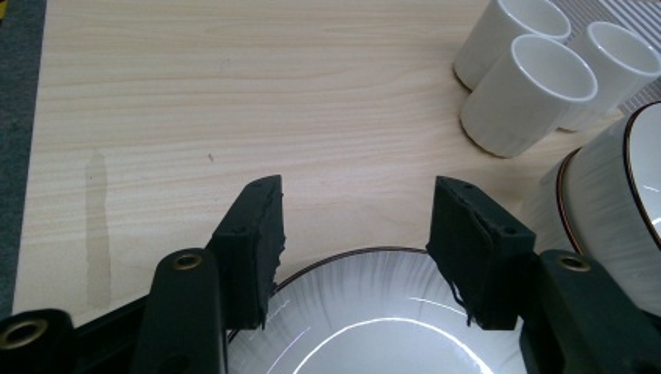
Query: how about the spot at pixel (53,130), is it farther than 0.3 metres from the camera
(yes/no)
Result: no
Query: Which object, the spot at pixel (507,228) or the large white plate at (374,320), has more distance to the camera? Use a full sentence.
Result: In this photo, of the spot at pixel (507,228) and the large white plate at (374,320), the more distant one is the large white plate at (374,320).
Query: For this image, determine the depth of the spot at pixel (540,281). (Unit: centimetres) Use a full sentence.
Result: The spot at pixel (540,281) appears at a camera distance of 6.9 centimetres.
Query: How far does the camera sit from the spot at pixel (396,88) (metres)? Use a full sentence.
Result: The spot at pixel (396,88) appears at a camera distance of 0.277 metres.
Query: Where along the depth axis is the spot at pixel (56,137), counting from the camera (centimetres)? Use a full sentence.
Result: The distance from the camera to the spot at pixel (56,137) is 18.9 centimetres.
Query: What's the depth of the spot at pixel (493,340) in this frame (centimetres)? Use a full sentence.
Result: From where the picture was taken, the spot at pixel (493,340) is about 16.5 centimetres away.
